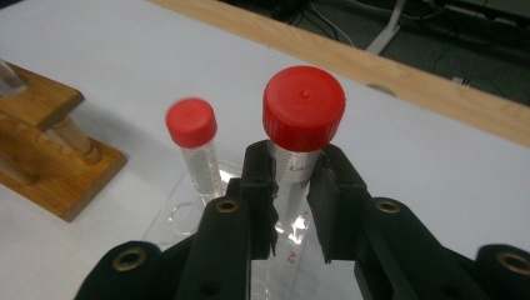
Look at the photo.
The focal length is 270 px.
### what depth is the red cap at pixel x=304, y=100 at
Tell me briefly.
The depth is 5.5 cm.

### The red cap at pixel x=304, y=100 width? Tell me briefly.
It measures about 1.6 cm.

